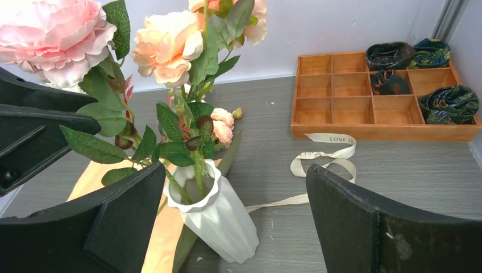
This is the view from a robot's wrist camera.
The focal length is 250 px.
Is the fingertip distance to the cream ribbon shorter than 40 inches? Yes or no? yes
Give the depth of the plain white ribbed ceramic vase relative to the camera. I need it in inches. Answer in a sentence. The distance between the camera and the plain white ribbed ceramic vase comes out to 11.6 inches.
depth of the peach rose bloom at [169, 39]
I need it in inches. Answer in a sentence. Looking through the camera, the peach rose bloom at [169, 39] is about 7.8 inches away.
The peach rose bloom at [169, 39] is on the left or the right of the end effector? Answer in a sentence. The peach rose bloom at [169, 39] lies to the gripper's left.
